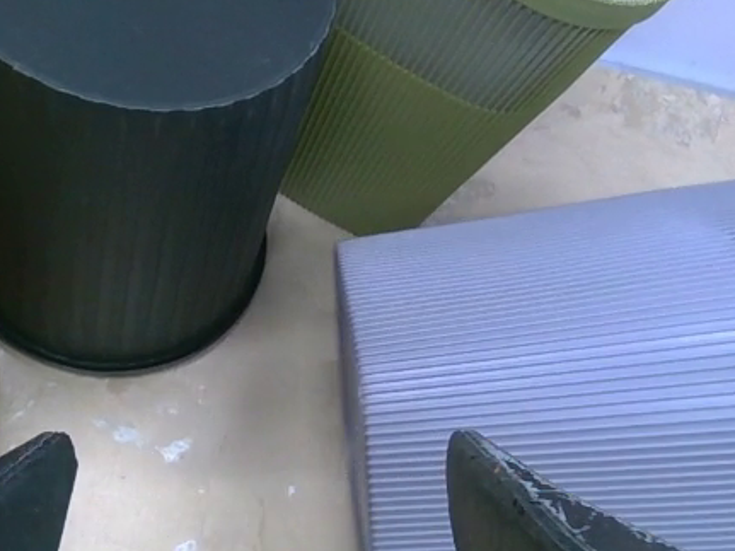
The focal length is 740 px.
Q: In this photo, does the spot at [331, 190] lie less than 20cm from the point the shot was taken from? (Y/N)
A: N.
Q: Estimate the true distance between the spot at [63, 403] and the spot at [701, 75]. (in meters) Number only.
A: 0.784
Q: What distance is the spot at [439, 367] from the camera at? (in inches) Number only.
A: 13.3
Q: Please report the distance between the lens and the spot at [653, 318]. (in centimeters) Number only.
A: 33.7
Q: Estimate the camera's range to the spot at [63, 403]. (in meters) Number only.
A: 0.486
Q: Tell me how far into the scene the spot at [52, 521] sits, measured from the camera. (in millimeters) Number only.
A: 125
